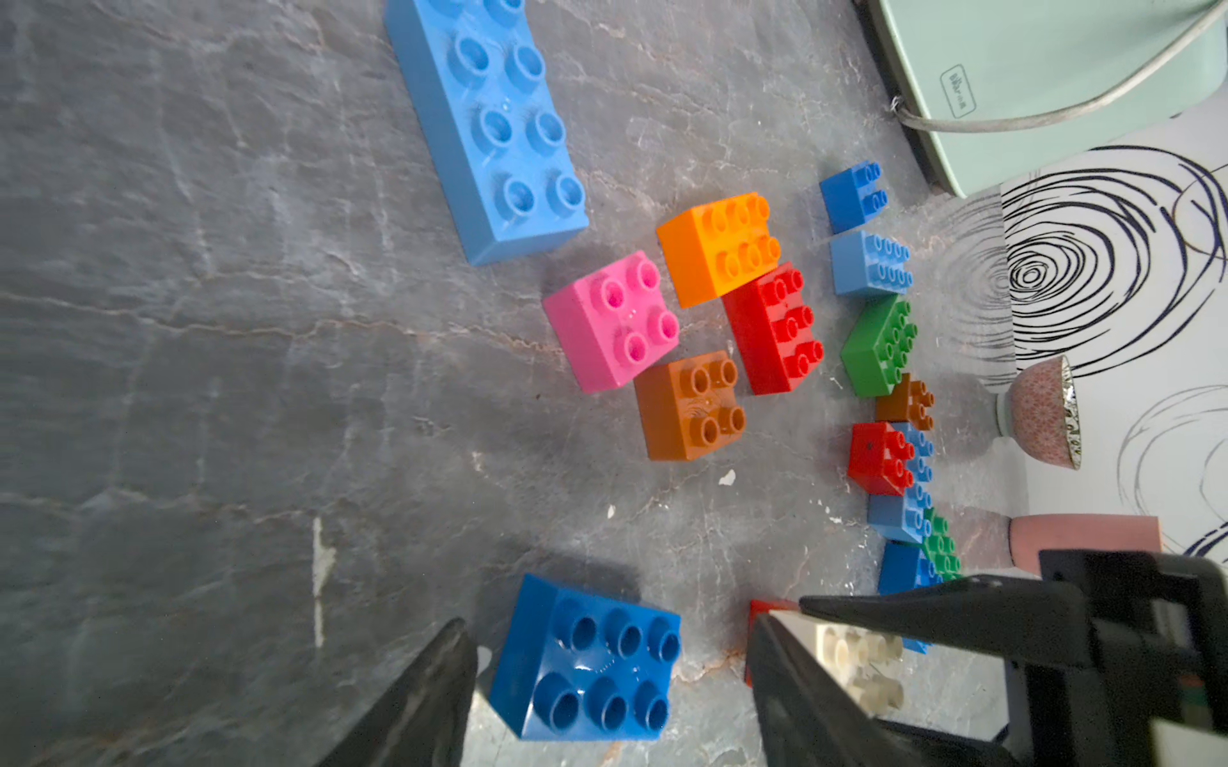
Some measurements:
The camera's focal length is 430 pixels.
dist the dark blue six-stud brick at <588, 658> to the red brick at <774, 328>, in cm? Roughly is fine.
14
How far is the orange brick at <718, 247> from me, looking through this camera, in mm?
163
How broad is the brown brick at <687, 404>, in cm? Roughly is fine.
4
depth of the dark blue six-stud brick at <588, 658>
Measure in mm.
110
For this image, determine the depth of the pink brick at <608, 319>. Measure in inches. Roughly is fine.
5
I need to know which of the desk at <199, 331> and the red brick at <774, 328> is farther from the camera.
red brick
